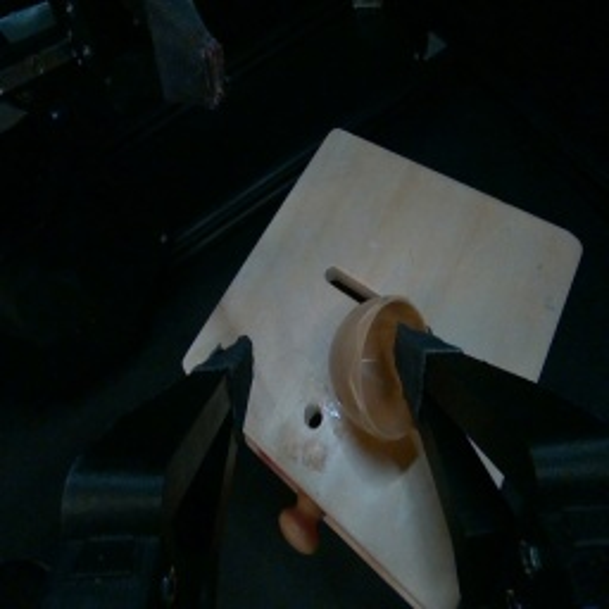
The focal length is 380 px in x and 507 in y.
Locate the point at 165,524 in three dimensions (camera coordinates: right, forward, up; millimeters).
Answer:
(-27, 71, -32)

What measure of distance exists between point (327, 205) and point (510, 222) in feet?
0.342

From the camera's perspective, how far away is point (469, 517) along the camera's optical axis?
10.3 centimetres

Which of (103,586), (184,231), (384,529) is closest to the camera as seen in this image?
(103,586)

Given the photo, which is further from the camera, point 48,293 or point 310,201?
point 48,293

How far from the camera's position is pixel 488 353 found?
0.582 ft

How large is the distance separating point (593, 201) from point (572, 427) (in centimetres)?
33.4

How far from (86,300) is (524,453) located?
349mm

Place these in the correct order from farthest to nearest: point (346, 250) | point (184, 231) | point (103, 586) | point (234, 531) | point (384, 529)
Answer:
point (184, 231)
point (234, 531)
point (346, 250)
point (384, 529)
point (103, 586)

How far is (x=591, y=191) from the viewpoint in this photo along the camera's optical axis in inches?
13.08

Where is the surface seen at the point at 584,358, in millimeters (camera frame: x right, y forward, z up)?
(210, 280, -32)

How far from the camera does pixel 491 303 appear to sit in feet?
0.615

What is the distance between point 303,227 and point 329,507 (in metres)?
0.123

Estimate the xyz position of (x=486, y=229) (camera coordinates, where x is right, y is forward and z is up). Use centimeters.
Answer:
(9.9, 20.5, 3.0)

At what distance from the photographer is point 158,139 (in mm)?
464

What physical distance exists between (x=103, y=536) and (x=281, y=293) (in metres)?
0.150

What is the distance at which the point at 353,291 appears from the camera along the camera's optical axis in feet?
0.689

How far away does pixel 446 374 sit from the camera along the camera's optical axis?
0.104 m

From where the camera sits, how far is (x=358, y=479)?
16.5 centimetres

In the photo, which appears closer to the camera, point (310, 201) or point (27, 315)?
point (310, 201)

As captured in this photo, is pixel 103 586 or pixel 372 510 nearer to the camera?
pixel 103 586

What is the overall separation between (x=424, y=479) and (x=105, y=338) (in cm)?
29.3

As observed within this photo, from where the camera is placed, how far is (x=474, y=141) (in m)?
0.387
